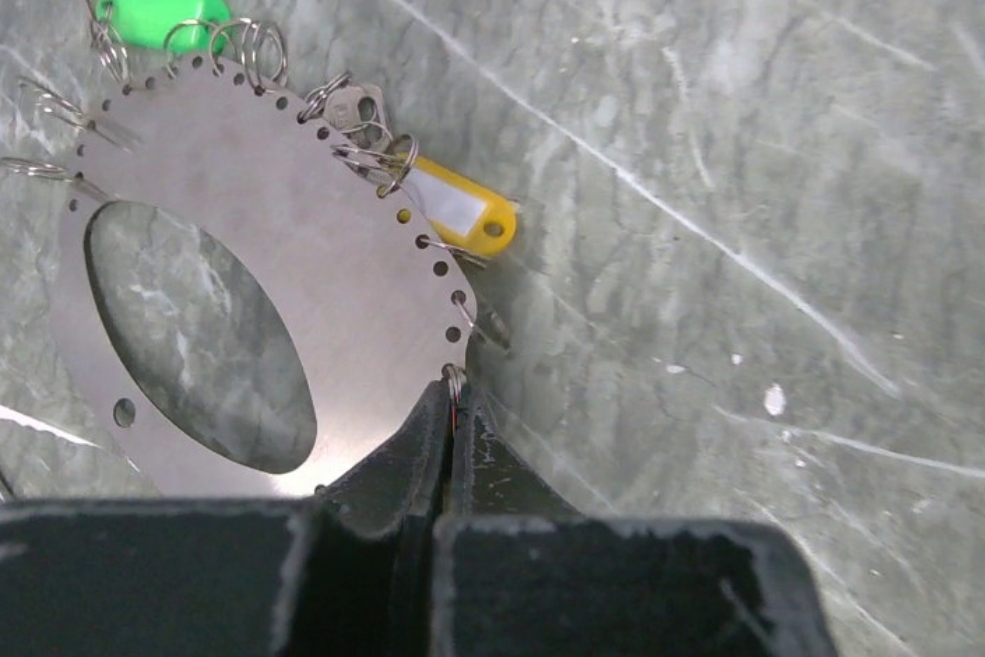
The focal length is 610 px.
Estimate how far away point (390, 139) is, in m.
0.187
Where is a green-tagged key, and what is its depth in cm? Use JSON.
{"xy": [139, 17], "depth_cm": 20.4}
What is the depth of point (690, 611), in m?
0.031
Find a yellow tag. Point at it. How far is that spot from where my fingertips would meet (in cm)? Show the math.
Where the fingertips would meet: at (460, 396), depth ≈ 14.9 cm
Yellow tag: at (467, 213), depth ≈ 17.4 cm
Forward = object depth - fingertip depth = 17.4 - 14.9 = 2.5 cm
Right of the fingertips ≈ 0.1 cm
Down from the fingertips ≈ -5.0 cm
Total distance = √(forward² + right² + down²) = √(2.5² + 0.1² + (-5.0)²) = 5.6 cm
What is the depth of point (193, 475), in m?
0.187
